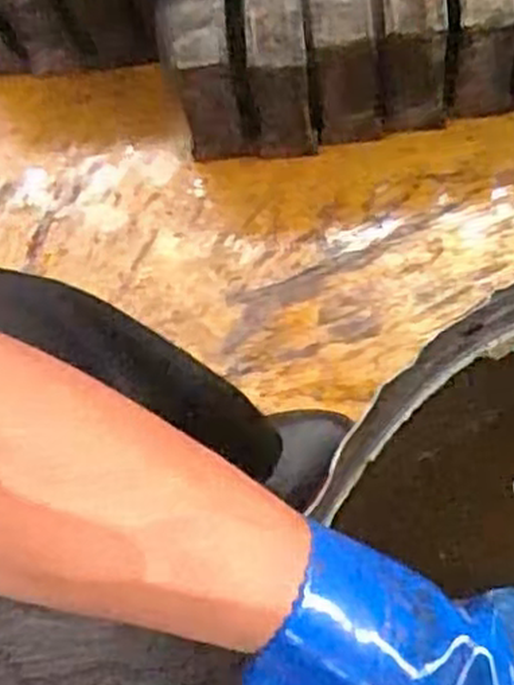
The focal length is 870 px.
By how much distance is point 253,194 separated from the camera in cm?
104.5

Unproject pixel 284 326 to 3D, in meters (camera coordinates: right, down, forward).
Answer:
(0.031, -0.017, 0.957)

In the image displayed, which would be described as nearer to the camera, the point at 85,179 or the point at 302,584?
the point at 302,584

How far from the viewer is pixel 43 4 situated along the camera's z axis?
1.011 meters

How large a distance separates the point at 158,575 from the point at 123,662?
0.553 metres

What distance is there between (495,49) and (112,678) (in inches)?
28.97

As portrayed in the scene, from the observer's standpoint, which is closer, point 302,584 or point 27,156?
point 302,584

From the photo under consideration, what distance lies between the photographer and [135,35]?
1.019 m

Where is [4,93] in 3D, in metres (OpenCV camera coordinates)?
(-0.322, -0.317, 1.144)

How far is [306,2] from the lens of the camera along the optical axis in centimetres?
89.8

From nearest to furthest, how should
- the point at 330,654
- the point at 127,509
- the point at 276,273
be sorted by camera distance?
the point at 127,509
the point at 330,654
the point at 276,273

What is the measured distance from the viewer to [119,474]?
314 mm

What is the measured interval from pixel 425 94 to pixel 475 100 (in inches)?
2.49

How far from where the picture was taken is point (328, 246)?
997mm

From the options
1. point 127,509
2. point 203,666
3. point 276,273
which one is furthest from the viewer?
point 276,273

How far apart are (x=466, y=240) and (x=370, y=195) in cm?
12.6

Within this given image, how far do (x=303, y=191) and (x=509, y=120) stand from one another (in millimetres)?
252

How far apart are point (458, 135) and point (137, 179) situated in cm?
38.5

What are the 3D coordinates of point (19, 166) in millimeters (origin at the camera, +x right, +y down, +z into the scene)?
(-298, -220, 1119)

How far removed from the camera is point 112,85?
3.570ft

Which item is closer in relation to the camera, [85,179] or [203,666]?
[203,666]

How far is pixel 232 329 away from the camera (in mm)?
965

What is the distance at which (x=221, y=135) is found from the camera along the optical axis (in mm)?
1037
